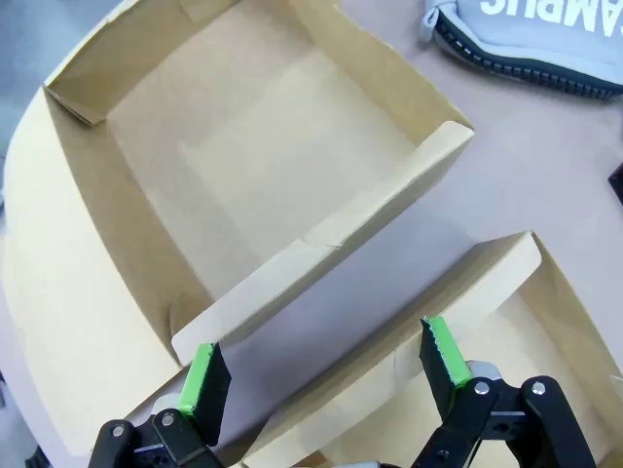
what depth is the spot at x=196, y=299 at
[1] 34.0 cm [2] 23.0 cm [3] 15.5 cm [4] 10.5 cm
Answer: 2
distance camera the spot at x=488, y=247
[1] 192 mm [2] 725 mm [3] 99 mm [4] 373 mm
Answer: 1
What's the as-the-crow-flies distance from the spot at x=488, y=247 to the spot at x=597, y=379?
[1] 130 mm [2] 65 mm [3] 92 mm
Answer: 1
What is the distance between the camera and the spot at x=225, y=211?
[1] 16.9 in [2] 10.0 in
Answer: 2
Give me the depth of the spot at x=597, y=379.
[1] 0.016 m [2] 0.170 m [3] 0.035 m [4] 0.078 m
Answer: 2
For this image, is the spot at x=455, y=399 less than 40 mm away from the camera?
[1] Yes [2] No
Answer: 2
